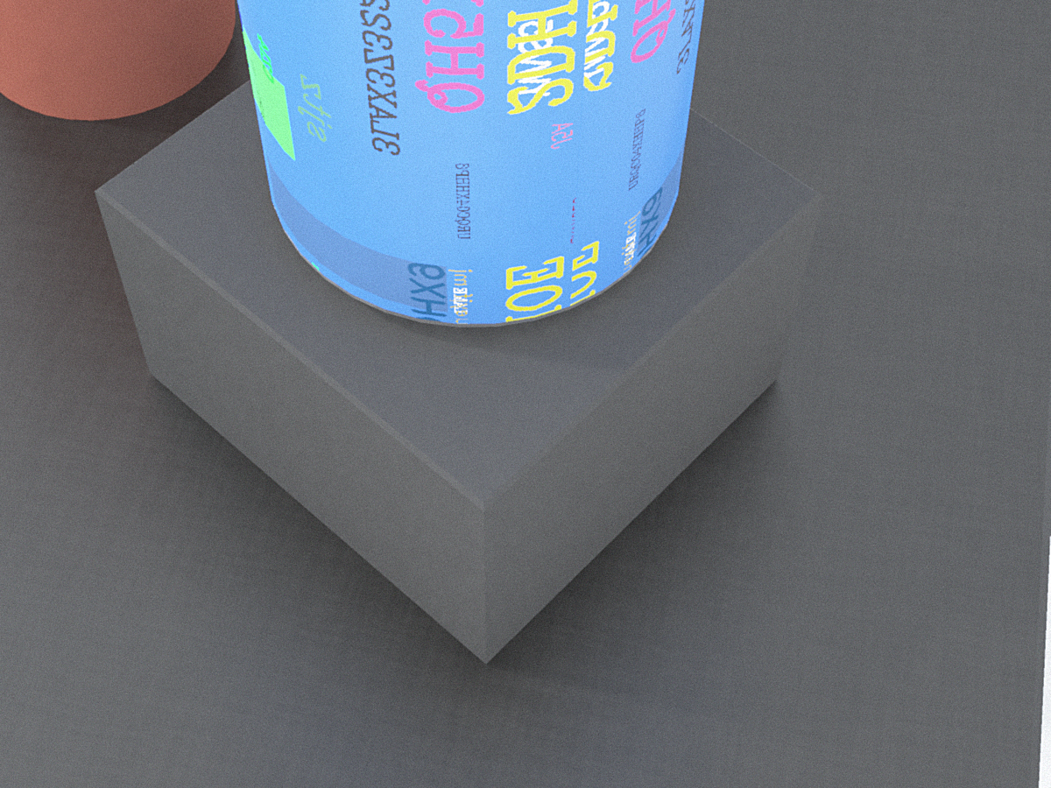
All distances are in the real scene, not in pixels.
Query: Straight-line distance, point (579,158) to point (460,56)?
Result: 1.1 inches.
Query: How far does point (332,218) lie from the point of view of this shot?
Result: 9.6 inches.
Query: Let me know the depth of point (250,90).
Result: 11.3 inches.
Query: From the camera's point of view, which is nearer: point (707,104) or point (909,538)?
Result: Point (909,538).
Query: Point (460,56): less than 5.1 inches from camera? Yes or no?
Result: No.
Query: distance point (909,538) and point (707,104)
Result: 4.3 inches.
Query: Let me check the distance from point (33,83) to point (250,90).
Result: 3.2 inches.
